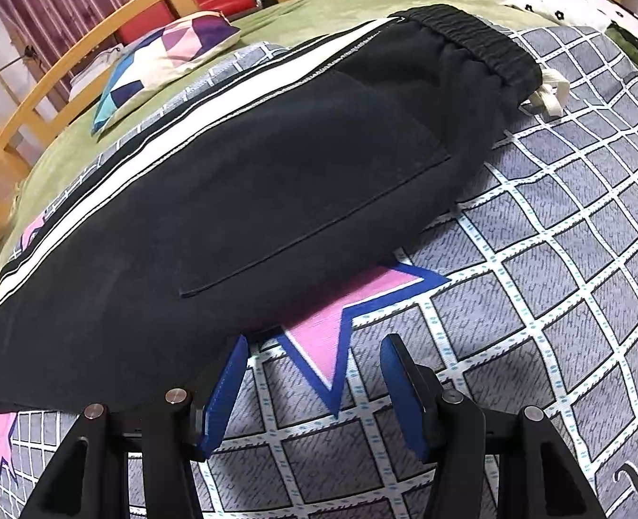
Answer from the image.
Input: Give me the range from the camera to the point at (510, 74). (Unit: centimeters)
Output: 14.3 cm
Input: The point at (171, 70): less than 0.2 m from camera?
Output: no
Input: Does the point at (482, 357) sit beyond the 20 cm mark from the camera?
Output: no
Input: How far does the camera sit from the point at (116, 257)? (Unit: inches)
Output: 6.8 in
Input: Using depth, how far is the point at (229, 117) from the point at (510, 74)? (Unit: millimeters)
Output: 228 mm
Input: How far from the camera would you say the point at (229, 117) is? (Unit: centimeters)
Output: 22.7 cm
